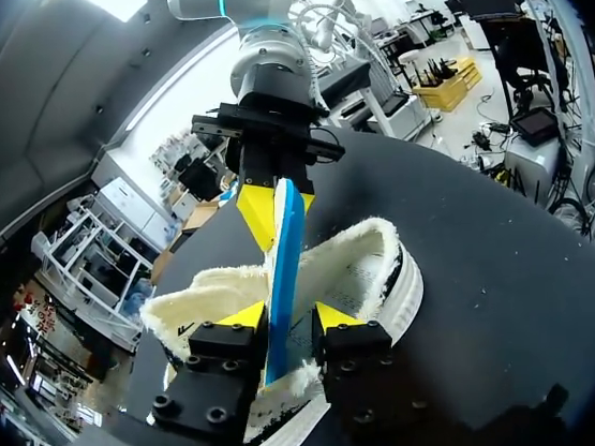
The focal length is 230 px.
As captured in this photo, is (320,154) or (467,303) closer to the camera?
(467,303)

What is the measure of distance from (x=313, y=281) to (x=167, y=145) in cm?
514.8

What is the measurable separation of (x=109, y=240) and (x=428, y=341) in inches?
163.94

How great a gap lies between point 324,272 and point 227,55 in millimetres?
4955

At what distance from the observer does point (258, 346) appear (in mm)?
84

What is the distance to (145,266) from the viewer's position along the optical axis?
309.5cm

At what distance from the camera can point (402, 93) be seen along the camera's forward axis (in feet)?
4.856

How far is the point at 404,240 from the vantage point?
0.591ft

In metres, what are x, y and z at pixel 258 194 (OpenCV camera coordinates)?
(-0.025, -0.018, 0.143)

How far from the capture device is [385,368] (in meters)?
0.065

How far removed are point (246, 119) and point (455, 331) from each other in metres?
0.210

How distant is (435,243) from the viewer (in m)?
0.157

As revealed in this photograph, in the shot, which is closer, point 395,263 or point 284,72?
point 395,263

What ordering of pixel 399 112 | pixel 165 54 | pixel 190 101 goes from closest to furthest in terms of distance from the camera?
1. pixel 399 112
2. pixel 165 54
3. pixel 190 101

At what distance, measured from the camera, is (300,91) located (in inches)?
7.24

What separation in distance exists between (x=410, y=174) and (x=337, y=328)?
0.682ft

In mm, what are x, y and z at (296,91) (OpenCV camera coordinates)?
(0, -119, 181)

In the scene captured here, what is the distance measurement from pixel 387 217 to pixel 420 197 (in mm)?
39

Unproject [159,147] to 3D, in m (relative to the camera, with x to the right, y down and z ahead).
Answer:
(-2.999, -1.651, 4.076)

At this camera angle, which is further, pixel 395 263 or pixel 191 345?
pixel 395 263

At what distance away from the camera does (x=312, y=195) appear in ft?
0.525

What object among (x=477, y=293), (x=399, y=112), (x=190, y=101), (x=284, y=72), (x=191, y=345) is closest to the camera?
(x=191, y=345)

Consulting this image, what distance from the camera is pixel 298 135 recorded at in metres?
0.177
